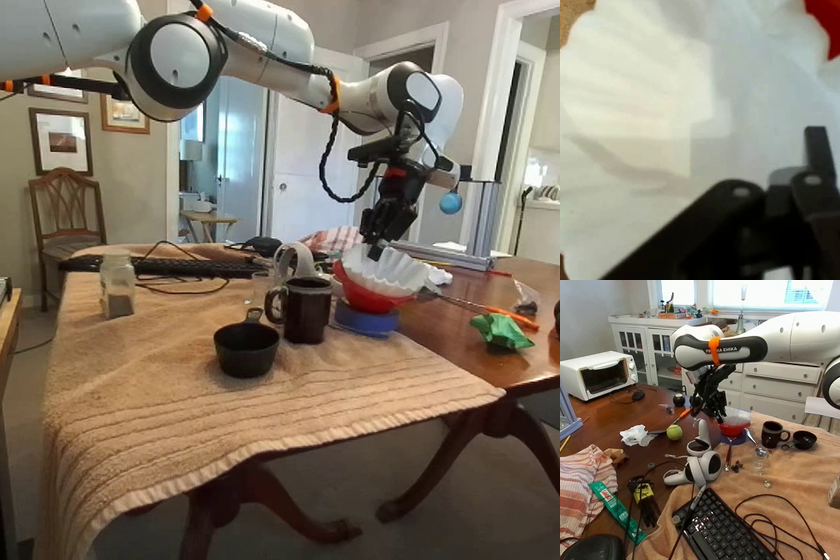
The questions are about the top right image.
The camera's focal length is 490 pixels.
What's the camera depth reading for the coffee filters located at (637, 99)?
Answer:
190 millimetres or so.
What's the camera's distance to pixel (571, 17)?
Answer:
313 millimetres from the camera.
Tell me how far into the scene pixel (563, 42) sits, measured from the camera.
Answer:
312 millimetres from the camera.
